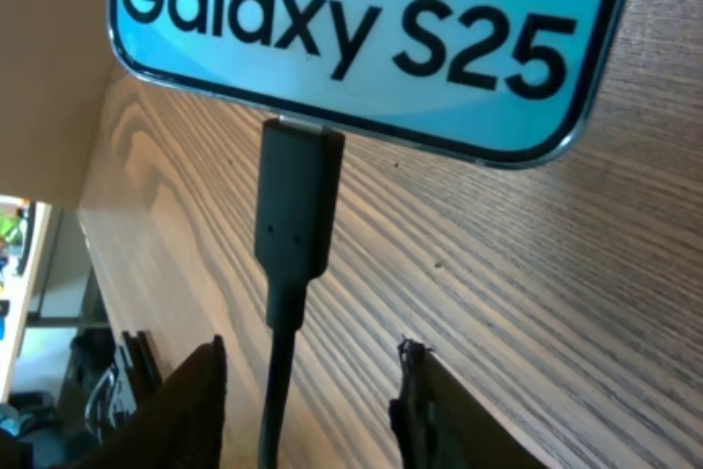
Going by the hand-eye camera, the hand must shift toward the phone up.
